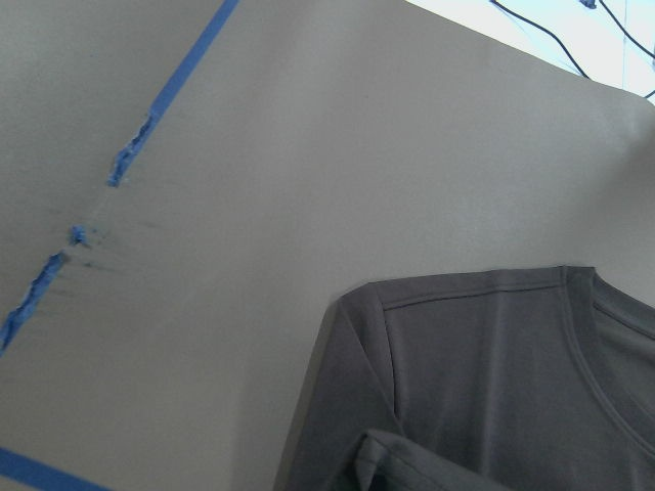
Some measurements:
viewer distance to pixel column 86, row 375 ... 0.23 m
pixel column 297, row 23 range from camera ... 0.36 m
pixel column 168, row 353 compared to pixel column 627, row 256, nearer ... Pixel column 168, row 353
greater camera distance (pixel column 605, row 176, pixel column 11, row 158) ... Pixel column 605, row 176
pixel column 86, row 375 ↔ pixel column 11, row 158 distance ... 0.14 m
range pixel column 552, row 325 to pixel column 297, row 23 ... 0.28 m
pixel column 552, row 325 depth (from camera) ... 0.30 m
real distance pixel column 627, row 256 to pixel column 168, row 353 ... 0.31 m
